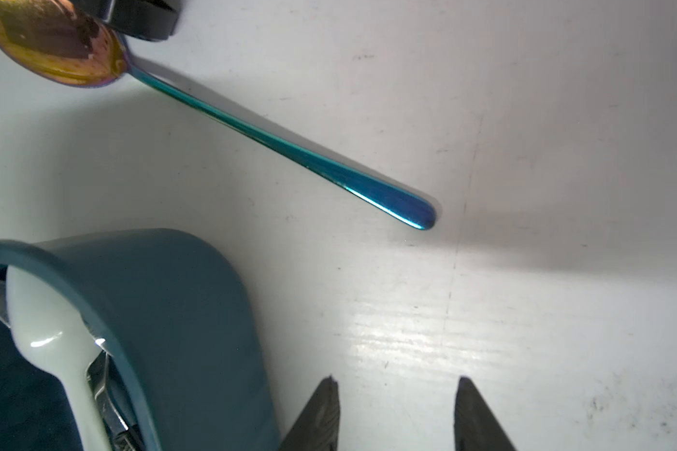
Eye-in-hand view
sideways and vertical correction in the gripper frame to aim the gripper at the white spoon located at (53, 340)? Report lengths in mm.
170 mm left, 40 mm down
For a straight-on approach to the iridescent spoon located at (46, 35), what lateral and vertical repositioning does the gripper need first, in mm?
143 mm left, 89 mm up
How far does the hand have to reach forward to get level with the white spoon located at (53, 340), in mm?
56 mm
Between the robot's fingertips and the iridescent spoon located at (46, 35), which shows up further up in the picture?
the iridescent spoon located at (46, 35)
